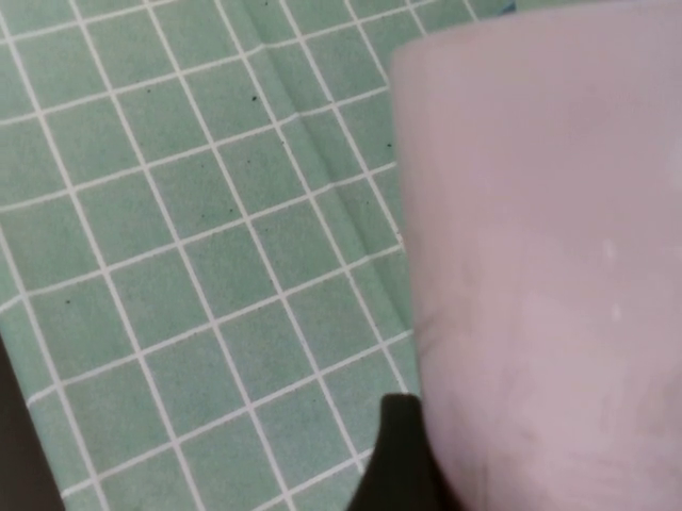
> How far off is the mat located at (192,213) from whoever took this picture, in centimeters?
34.9 cm
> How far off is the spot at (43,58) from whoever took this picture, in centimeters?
35.7 cm
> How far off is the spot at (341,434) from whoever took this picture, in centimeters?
33.4 cm
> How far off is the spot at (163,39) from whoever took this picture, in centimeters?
37.4 cm
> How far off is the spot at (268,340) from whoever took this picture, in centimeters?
33.9 cm
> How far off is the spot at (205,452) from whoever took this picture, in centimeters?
31.9 cm
